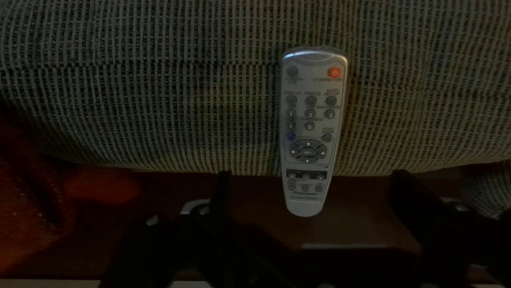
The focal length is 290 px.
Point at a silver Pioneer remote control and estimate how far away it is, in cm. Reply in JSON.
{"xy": [314, 66], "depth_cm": 19.4}
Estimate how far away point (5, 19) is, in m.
0.199
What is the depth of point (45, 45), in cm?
19.9
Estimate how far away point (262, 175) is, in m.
0.288
